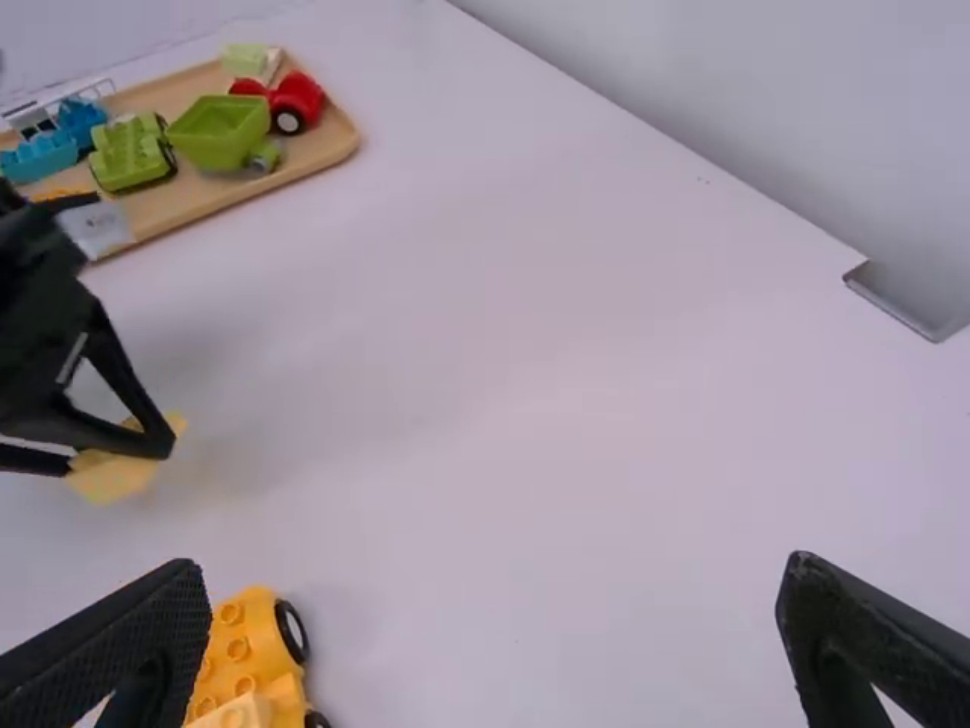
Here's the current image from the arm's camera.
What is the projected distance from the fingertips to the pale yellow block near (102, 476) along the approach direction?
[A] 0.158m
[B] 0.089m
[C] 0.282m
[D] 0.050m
A

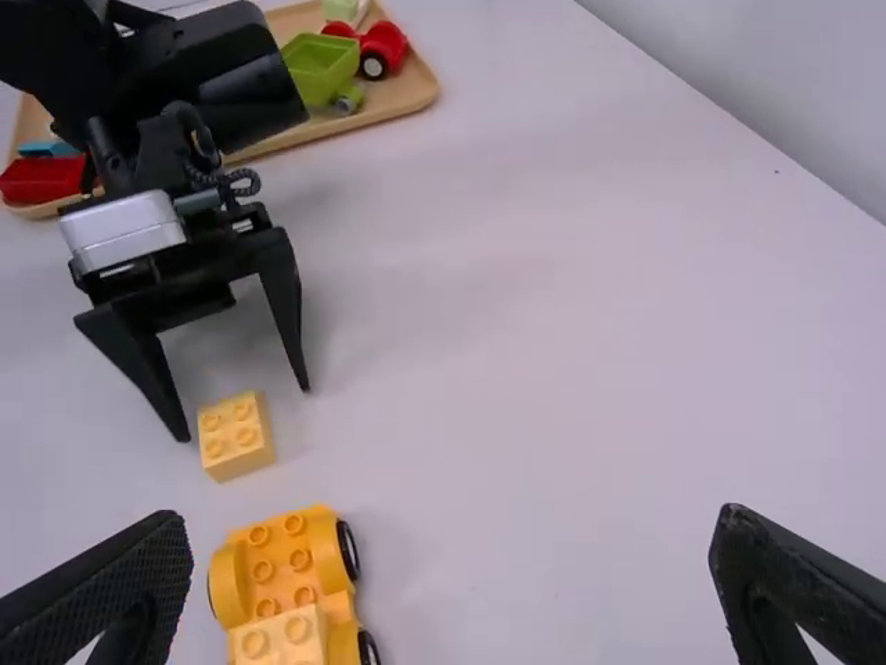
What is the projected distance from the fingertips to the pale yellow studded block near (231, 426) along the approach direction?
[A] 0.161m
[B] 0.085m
A

